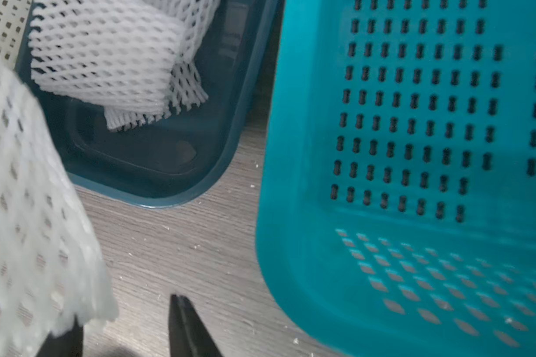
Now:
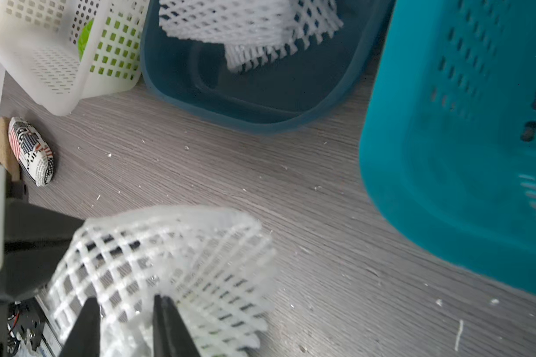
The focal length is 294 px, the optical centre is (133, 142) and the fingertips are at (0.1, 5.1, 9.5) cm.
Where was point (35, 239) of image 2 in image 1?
out of view
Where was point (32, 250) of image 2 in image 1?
out of view
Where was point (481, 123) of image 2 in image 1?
[311, 187]
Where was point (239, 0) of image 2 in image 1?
[124, 70]
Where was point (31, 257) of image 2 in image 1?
out of view
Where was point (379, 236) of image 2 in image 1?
[249, 287]
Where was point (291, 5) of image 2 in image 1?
[170, 80]
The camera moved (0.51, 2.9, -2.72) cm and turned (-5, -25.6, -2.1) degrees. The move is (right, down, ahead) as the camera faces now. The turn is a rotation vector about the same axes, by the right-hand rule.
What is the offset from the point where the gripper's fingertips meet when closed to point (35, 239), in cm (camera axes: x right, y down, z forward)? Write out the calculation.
Same point in image 1: out of view, so can't triangulate
Depth ≈ 14.7 cm
Right of the camera ≈ -4.9 cm
Down from the camera ≈ 4.5 cm
Offset = (right, down, depth) - fingertips = (-4.9, 4.5, 14.7) - (0.1, 5.1, 9.5) = (-5.0, -0.6, 5.2) cm
Between the fingers? no
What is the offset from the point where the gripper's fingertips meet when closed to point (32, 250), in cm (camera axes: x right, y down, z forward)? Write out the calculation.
Same point in image 1: out of view, so can't triangulate
Depth ≈ 14.5 cm
Right of the camera ≈ -5.0 cm
Down from the camera ≈ 5.0 cm
Offset = (right, down, depth) - fingertips = (-5.0, 5.0, 14.5) - (0.1, 5.1, 9.5) = (-5.1, -0.1, 5.0) cm
Between the fingers? no
